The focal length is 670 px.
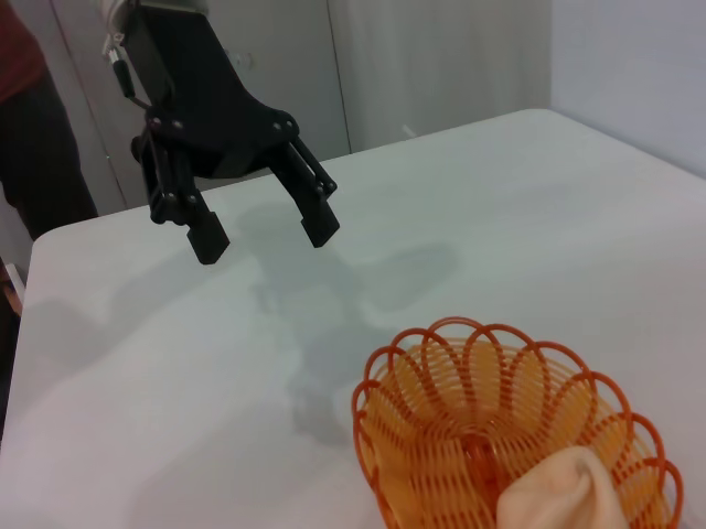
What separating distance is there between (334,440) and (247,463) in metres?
0.052

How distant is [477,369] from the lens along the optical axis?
38.0 cm

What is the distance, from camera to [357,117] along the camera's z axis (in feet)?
6.417

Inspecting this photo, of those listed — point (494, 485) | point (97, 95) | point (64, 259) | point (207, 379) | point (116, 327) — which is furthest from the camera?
point (97, 95)

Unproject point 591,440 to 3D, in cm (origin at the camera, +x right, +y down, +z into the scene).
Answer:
(11.5, 8.6, 33.4)

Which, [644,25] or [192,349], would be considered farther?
[644,25]

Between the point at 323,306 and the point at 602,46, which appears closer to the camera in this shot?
the point at 323,306

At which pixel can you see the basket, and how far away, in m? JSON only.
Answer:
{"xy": [441, 442], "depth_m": 0.356}

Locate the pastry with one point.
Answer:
(563, 489)

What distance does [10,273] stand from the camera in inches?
75.82

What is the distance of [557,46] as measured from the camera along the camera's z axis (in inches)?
31.14

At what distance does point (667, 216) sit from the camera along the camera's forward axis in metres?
0.582

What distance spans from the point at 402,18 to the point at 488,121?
2.168 ft

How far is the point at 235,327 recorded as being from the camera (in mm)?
507

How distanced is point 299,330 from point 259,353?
0.036m

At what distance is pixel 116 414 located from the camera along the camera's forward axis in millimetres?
440

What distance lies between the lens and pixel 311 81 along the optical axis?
2013 mm

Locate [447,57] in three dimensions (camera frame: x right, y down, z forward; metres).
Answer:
(0.158, -0.381, 1.222)

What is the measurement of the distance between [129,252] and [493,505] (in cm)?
43.0
